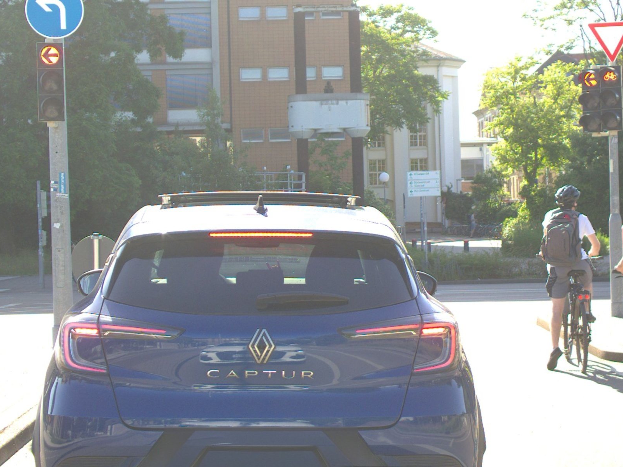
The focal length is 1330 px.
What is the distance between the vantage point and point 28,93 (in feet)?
174

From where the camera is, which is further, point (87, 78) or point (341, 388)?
point (87, 78)

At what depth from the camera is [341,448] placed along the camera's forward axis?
4872 mm

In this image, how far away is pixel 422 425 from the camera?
4.90 meters

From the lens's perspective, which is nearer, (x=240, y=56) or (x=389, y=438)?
(x=389, y=438)

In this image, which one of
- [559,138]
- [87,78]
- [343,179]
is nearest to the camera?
[87,78]

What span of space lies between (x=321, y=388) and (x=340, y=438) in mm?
192

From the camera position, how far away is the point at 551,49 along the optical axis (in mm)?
70752

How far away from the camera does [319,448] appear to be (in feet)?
16.1

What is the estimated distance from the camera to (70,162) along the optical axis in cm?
5353

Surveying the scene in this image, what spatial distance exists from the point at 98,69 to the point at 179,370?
50.2 metres

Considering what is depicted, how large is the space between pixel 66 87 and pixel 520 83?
92.6 feet

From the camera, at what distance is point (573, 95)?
79778 millimetres

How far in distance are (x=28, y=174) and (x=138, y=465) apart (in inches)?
1855

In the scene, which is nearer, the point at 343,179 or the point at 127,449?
the point at 127,449

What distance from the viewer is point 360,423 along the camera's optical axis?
485cm

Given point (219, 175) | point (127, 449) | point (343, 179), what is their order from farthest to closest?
point (343, 179) > point (219, 175) > point (127, 449)

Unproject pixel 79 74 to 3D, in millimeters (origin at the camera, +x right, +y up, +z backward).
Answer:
(-10777, 7353, -62001)

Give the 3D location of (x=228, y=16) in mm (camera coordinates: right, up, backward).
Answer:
(-4943, 12799, -79243)

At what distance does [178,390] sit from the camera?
486cm

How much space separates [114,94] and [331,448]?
50.0m

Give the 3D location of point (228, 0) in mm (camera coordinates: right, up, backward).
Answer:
(-4950, 13769, -79270)

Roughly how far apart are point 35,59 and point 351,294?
48.4 meters
